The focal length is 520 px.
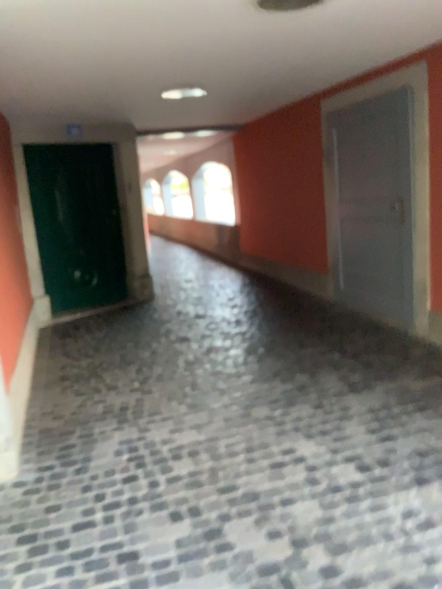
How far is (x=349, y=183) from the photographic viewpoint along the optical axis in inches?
187

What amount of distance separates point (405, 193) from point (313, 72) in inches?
45.7

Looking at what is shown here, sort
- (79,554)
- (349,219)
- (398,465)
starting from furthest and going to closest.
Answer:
(349,219) > (398,465) > (79,554)

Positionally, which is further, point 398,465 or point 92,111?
point 92,111

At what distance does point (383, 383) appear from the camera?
3418 millimetres

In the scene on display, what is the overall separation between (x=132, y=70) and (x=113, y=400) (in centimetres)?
215

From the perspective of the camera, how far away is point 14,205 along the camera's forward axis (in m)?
4.19

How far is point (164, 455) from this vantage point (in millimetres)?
2683

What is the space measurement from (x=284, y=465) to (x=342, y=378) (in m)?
1.17

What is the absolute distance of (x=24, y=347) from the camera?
3766mm

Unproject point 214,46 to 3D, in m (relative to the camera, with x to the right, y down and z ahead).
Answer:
(-0.04, -1.44, 2.99)

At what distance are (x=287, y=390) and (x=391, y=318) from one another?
1.54 m

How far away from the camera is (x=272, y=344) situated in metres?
4.36

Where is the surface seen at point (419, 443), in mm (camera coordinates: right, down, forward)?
(1020, 766, 2662)

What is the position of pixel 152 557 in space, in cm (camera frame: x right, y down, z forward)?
(-26, 99, 197)

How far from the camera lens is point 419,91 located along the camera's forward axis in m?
3.72

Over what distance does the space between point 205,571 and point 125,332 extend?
10.4 ft

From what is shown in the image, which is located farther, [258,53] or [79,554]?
[258,53]

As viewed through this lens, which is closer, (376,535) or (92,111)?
(376,535)

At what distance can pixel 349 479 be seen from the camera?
2388mm

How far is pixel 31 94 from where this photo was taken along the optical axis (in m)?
3.75

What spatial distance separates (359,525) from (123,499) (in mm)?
1023

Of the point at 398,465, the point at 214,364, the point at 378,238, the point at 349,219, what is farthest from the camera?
the point at 349,219
